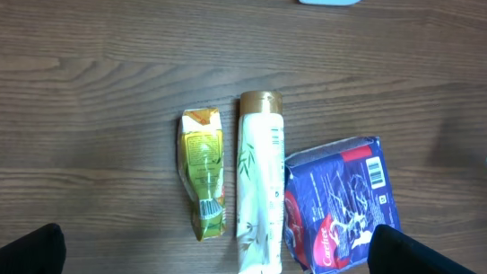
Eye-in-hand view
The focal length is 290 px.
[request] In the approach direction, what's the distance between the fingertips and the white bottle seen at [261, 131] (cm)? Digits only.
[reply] 20.9
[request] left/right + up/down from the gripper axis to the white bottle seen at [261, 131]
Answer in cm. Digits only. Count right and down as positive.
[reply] [5.3, 5.7]
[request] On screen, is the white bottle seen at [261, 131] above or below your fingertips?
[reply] above
